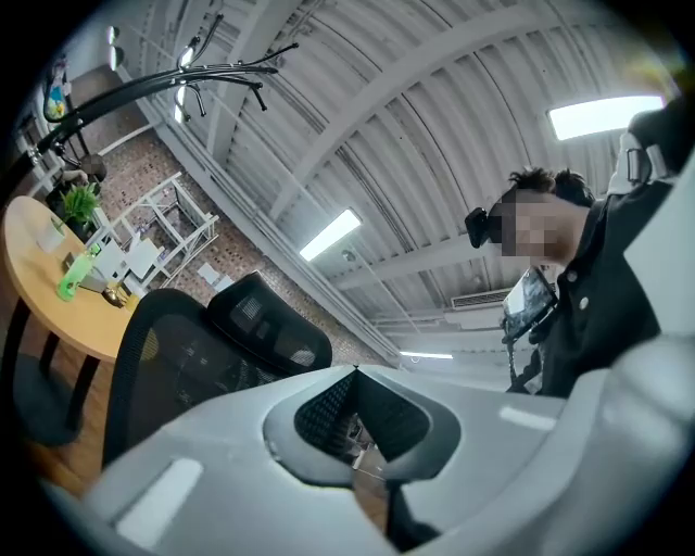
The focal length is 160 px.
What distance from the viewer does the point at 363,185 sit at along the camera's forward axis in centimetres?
175.7

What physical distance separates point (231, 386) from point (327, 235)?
5.552 ft

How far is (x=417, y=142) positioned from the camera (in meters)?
1.216

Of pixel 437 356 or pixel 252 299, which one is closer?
pixel 252 299

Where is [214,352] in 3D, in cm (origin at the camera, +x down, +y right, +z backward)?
(13.4, -25.7, -24.1)

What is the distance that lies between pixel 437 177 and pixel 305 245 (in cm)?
171.7

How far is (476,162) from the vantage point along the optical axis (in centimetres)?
108.9

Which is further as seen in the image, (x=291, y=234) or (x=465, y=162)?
(x=291, y=234)

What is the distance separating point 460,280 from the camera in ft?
6.883

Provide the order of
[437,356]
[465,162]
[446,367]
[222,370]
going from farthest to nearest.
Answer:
[446,367] > [437,356] > [465,162] > [222,370]

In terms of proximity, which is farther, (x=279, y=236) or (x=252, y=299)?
(x=279, y=236)

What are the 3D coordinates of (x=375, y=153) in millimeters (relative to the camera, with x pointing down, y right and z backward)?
(-1328, 244, -1452)

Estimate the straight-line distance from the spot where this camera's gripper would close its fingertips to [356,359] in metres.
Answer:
3.932

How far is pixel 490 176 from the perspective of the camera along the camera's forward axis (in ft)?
3.634

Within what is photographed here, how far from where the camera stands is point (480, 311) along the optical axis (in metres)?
1.980

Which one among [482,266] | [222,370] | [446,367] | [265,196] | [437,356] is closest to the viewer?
[222,370]

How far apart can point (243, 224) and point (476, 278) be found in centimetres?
371.9

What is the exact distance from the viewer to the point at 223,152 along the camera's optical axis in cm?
193.2

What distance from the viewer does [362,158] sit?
153.2cm

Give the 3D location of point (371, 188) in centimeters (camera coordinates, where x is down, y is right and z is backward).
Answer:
(-107.6, 23.4, -175.1)

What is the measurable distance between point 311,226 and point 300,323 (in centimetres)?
236.1

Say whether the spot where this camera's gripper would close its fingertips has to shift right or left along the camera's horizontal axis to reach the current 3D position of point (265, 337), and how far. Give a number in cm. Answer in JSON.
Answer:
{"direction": "left", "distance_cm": 20.2}

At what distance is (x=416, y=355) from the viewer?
3.111 m

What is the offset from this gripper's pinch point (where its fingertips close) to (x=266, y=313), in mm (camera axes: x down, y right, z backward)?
(19, -199, -233)

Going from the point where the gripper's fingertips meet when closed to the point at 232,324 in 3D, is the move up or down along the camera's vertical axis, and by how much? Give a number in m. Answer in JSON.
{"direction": "down", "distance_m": 0.030}

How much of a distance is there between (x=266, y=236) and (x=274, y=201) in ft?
2.011

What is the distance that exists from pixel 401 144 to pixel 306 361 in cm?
186.1
